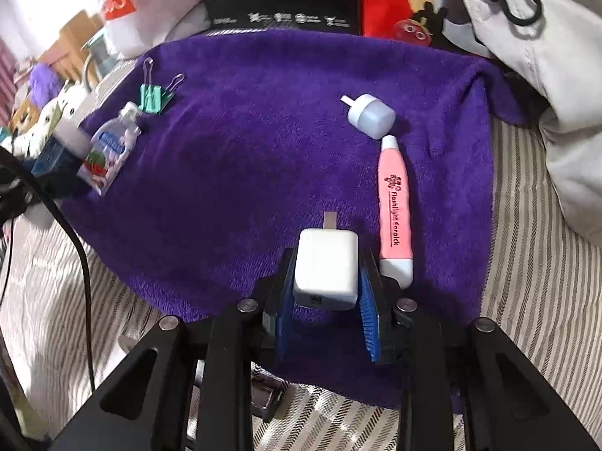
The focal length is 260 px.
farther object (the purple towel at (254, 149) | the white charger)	the purple towel
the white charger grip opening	25 millimeters
